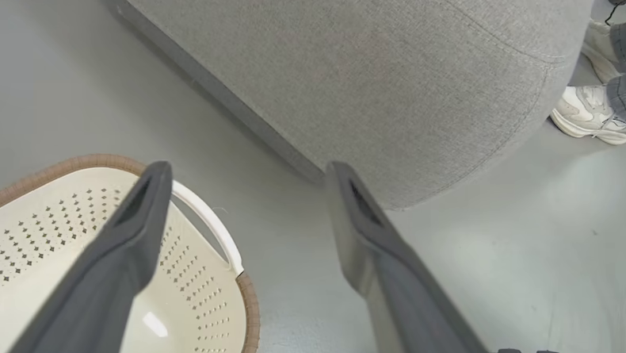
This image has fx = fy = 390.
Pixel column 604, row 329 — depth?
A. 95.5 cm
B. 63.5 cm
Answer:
B. 63.5 cm
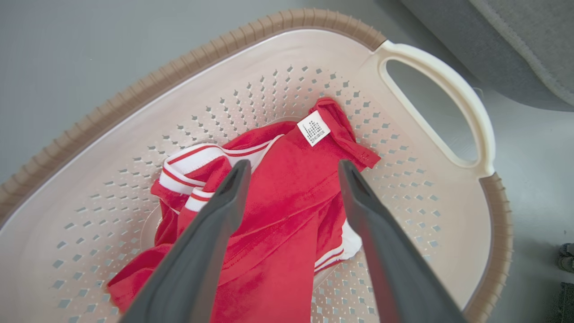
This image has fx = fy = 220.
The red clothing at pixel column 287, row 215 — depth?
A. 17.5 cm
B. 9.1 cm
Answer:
A. 17.5 cm
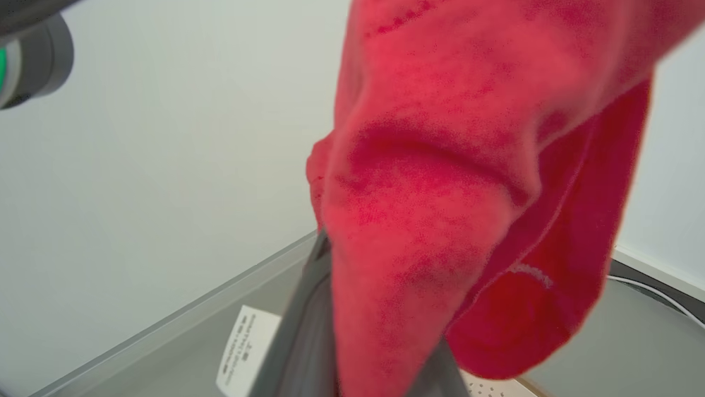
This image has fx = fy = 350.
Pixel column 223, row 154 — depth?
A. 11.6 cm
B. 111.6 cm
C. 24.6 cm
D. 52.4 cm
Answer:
D. 52.4 cm
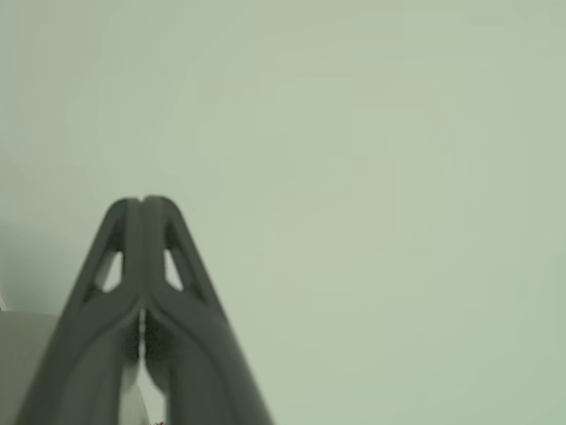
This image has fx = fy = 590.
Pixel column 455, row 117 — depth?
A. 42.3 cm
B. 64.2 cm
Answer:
B. 64.2 cm
